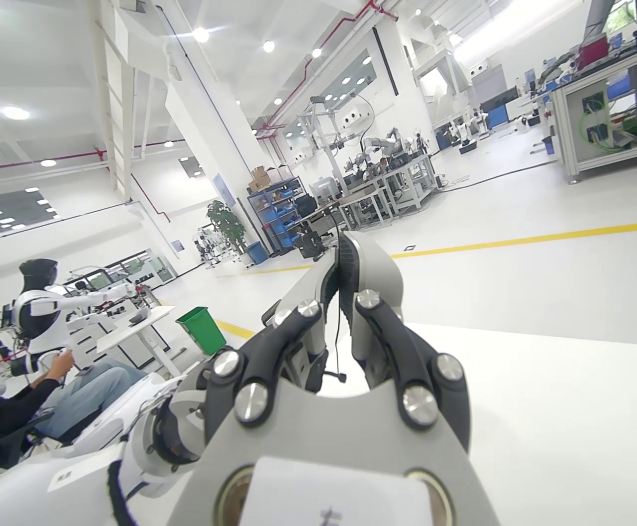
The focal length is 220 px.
Let me know the depth of the point at (460, 397). Close to 0.06 meters.
how far is the point at (235, 52) from the point at (460, 397) in real life Estimated: 6.64 meters.
How far from the camera would you say the point at (235, 52) is? 4.73 meters or so.
Tell which is farther away: the point at (99, 494) or the point at (295, 44). That would be the point at (295, 44).
The point at (99, 494) and the point at (487, 73): distance? My estimate is 7.50 meters.
So how far away from us is the point at (487, 73) in this picture? The camera is 5.18 meters from the point at (487, 73).
What distance separates the point at (466, 422) from the camera? It's roughly 0.06 meters from the lens.
Determine whether the point at (554, 133) is positioned at a distance of less than 4 meters from the camera. (Y/N) Y
